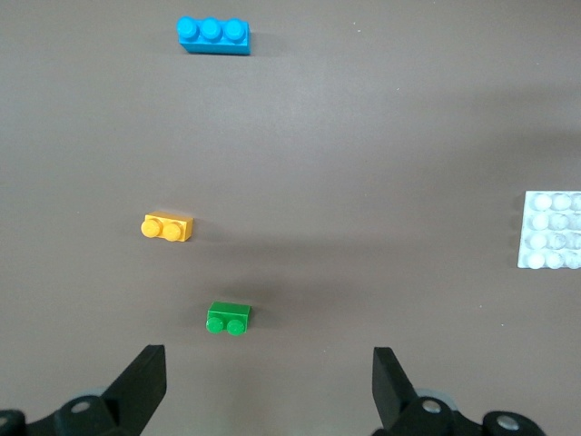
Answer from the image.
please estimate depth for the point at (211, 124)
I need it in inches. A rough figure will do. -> 21in.
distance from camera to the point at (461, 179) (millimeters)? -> 556mm.
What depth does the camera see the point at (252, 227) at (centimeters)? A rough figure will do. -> 56cm.
